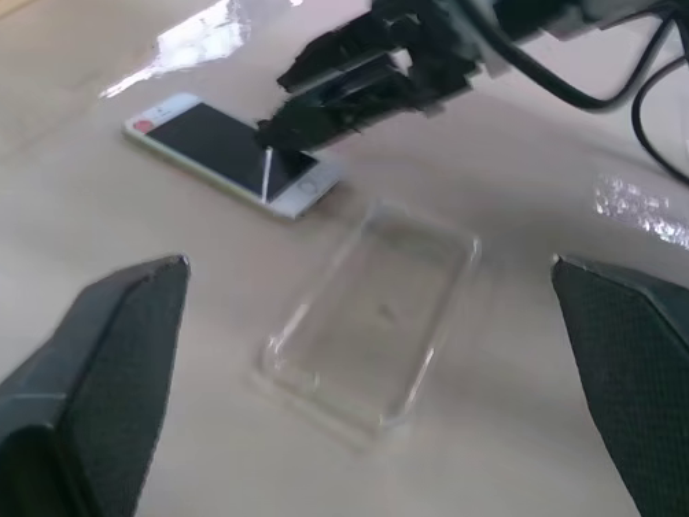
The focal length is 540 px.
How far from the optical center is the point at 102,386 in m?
0.064

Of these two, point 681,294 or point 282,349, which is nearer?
point 681,294

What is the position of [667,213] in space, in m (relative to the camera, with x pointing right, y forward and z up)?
(0.188, 0.321, 0.027)

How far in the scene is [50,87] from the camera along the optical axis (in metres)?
0.311

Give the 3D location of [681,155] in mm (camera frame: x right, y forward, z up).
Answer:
(223, 364, 69)

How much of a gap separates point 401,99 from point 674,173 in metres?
0.210

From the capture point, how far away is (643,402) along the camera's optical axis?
75 mm

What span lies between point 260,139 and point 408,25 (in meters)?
0.099

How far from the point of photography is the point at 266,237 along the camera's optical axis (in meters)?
0.254

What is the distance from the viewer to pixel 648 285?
7.9 centimetres

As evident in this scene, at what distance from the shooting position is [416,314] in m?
0.236

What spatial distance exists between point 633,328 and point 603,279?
1.1 centimetres

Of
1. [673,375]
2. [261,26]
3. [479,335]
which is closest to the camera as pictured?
[673,375]

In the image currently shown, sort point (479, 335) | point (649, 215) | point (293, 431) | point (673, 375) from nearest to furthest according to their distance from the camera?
point (673, 375) < point (293, 431) < point (479, 335) < point (649, 215)

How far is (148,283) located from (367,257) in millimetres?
179

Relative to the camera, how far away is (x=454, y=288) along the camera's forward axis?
249 mm

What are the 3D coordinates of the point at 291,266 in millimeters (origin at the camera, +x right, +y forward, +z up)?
(-24, 244, -4)

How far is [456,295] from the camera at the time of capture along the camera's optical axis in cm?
24.7

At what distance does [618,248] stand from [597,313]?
0.227 metres

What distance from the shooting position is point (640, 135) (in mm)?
374

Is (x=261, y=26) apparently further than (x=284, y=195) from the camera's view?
Yes

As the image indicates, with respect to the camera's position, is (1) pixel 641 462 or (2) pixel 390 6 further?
(2) pixel 390 6

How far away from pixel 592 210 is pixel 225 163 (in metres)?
0.205
